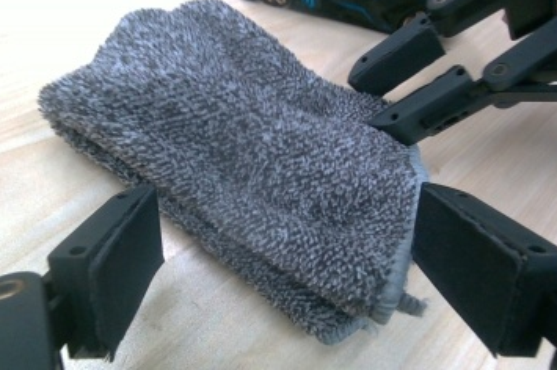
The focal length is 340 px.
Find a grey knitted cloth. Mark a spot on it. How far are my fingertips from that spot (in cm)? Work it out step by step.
Where the fingertips would meet: at (285, 201), depth ≈ 11.2 cm
Grey knitted cloth: at (195, 108), depth ≈ 10.1 cm
Forward = object depth − fingertip depth = 10.1 − 11.2 = -1.1 cm
Right of the fingertips ≈ -2.8 cm
Down from the fingertips ≈ -2.8 cm
Distance = √(forward² + right² + down²) = √((-1.1)² + (-2.8)² + (-2.8)²) = 4.1 cm
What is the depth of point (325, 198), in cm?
9.9
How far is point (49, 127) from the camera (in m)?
0.141
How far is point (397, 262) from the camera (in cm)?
9.3
